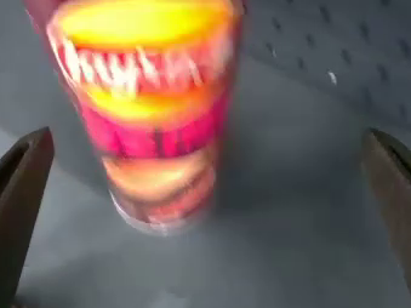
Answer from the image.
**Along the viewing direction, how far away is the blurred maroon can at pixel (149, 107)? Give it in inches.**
4.6

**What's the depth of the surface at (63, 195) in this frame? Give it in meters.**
0.244

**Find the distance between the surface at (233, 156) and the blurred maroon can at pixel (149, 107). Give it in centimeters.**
15.1

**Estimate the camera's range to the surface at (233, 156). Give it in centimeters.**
26.3

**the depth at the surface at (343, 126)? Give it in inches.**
11.0

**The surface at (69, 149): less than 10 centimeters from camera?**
no

